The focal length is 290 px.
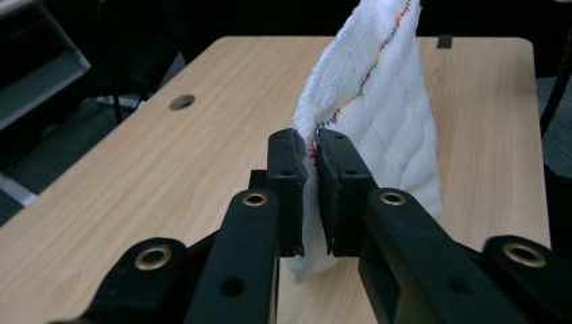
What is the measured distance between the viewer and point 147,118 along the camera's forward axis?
515mm

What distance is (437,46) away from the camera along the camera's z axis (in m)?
0.481

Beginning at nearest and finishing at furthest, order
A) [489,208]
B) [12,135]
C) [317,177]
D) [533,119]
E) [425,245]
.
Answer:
[425,245]
[317,177]
[489,208]
[533,119]
[12,135]

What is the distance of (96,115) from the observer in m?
1.962

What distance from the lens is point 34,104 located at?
166.6 cm

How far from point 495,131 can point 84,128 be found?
217.8cm

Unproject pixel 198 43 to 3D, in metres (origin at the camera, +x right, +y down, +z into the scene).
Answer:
(-0.308, -0.419, 1.032)

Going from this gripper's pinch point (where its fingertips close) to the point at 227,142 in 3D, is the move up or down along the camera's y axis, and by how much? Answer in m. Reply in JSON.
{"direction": "up", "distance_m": 0.024}

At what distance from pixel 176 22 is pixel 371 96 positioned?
1.018 m

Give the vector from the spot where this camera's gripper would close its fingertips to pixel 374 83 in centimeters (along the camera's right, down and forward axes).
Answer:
(4.3, -3.8, 5.1)

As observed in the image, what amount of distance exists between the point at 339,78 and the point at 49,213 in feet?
1.468

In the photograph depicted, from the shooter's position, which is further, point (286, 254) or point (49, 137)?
point (49, 137)

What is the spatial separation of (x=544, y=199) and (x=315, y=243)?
27.5 cm

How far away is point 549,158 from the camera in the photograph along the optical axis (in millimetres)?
1048

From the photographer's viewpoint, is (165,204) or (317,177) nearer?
(317,177)

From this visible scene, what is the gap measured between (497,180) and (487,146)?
0.049 metres

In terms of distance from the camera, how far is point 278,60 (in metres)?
0.560

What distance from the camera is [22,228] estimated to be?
0.387 m

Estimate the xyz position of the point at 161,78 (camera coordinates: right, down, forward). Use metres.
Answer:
(-0.543, -0.362, 1.266)

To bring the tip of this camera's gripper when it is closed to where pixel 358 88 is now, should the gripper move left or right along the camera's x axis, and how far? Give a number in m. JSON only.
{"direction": "right", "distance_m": 0.032}

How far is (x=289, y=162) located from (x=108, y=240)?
1.115ft

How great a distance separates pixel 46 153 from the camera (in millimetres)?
1759

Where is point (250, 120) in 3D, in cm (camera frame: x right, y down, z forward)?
(-5.5, -6.3, 44.6)

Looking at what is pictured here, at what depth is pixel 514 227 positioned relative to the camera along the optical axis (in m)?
0.257

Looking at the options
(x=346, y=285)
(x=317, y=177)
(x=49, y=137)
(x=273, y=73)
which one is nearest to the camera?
(x=317, y=177)

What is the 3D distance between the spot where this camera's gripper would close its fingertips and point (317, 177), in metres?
0.013

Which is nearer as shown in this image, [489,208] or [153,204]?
[489,208]
